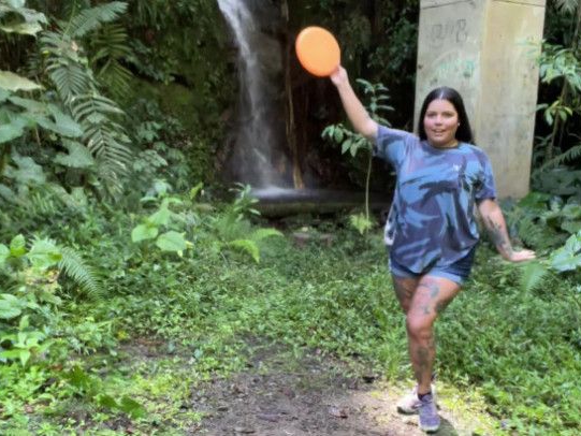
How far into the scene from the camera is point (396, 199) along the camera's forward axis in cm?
318

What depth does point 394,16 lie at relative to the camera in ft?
33.0

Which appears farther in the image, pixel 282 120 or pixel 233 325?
pixel 282 120

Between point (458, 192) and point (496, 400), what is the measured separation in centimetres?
133

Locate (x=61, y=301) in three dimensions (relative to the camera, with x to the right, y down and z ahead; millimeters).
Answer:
(-1545, 564, 4352)

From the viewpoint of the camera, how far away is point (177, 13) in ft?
30.9

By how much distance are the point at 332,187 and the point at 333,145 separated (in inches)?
29.7

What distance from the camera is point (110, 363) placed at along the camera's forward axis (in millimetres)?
3751

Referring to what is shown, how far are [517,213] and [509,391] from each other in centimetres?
335

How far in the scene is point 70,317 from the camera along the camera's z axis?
4.30 metres

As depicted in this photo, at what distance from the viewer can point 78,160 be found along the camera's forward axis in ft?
18.5

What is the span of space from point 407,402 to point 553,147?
6148mm

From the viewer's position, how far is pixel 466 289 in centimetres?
536

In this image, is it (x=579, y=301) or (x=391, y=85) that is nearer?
(x=579, y=301)

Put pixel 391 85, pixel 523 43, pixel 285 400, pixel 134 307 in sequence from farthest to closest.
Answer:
pixel 391 85, pixel 523 43, pixel 134 307, pixel 285 400

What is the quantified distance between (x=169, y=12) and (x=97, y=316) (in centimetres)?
611

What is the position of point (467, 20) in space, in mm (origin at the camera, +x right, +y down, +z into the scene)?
(1910, -2125, 6666)

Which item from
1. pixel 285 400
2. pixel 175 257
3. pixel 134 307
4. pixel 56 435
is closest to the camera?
pixel 56 435

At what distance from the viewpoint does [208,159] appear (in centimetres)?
981

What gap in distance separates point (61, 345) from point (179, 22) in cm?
689

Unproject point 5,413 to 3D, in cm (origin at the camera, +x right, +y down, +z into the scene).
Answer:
(-133, 92, 304)

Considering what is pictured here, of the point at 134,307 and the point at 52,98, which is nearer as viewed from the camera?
the point at 134,307

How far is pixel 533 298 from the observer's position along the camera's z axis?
496 cm
